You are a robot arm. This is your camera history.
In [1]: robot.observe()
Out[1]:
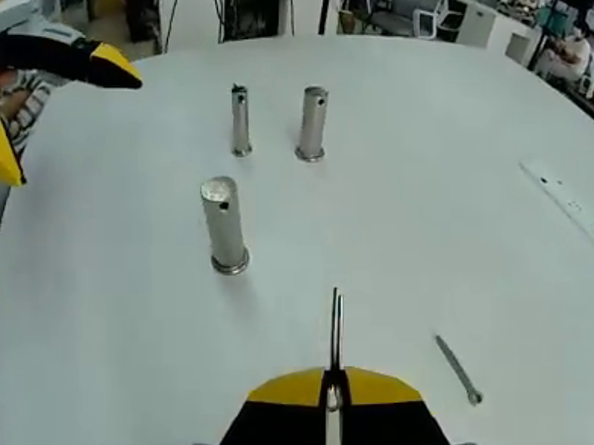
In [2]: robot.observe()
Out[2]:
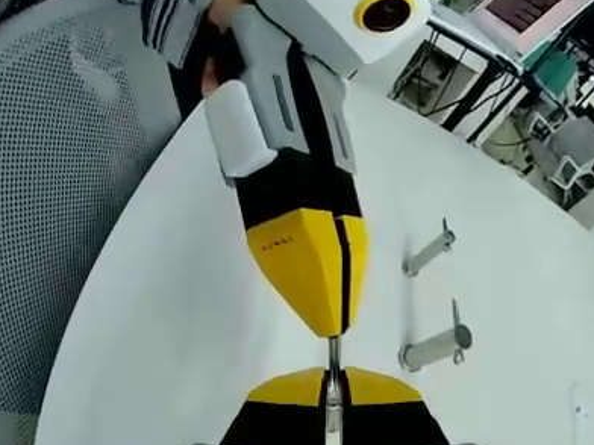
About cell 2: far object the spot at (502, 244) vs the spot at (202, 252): The spot at (502, 244).
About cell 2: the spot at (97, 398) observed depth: 5.9 inches.
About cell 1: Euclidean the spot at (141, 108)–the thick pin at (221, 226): 10.4 inches.
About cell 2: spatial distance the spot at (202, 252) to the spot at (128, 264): 2.3 inches.
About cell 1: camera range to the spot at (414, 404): 3.1 inches.
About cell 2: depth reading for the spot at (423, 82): 90.2 inches.
